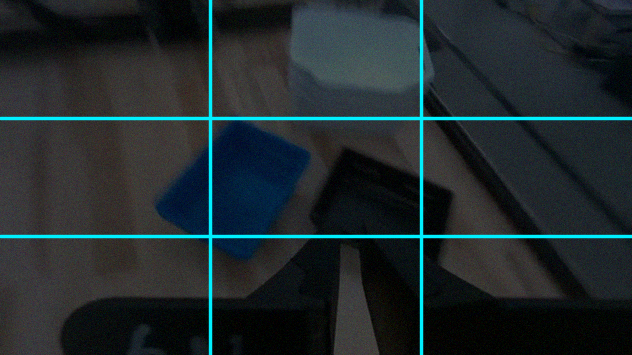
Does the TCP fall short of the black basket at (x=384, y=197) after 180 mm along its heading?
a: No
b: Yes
b: Yes
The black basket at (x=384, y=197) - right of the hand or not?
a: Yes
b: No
a: Yes
